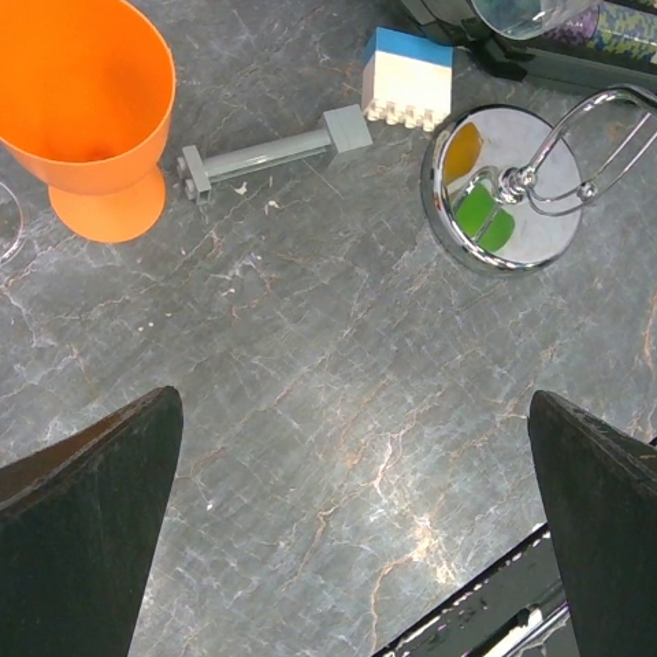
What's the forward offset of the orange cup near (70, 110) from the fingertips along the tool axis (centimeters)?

Looks like 21.5 centimeters.

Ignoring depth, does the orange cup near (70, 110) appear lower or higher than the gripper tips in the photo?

The orange cup near (70, 110) is higher in the photo.

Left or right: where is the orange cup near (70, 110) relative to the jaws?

Left, no doubt.

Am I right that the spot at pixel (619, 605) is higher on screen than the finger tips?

No.

